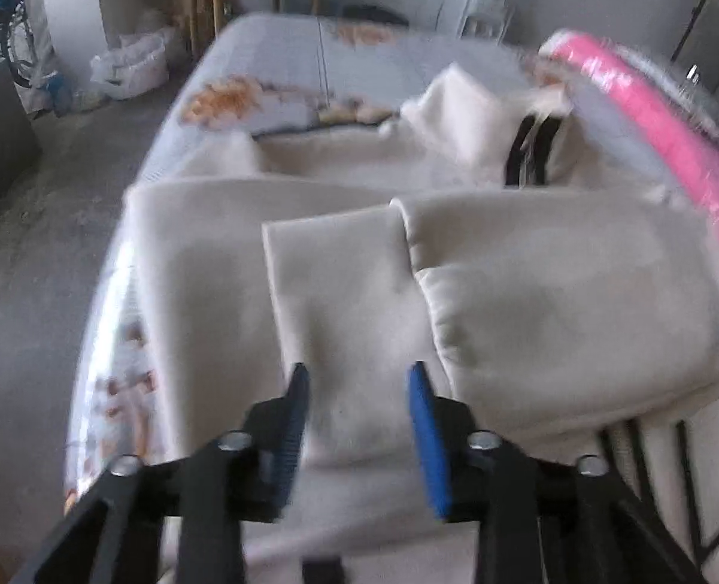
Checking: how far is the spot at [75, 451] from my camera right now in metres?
0.129 metres.
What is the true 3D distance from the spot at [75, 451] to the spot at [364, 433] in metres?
0.147 metres.
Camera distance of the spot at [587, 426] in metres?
0.149 metres.
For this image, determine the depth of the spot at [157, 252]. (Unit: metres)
0.155 metres.
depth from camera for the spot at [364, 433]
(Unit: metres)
0.130 metres.
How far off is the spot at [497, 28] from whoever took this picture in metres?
1.325 metres.
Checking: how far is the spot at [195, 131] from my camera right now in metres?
0.238 metres.
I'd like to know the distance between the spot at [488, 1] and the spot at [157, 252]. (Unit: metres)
1.786 metres.
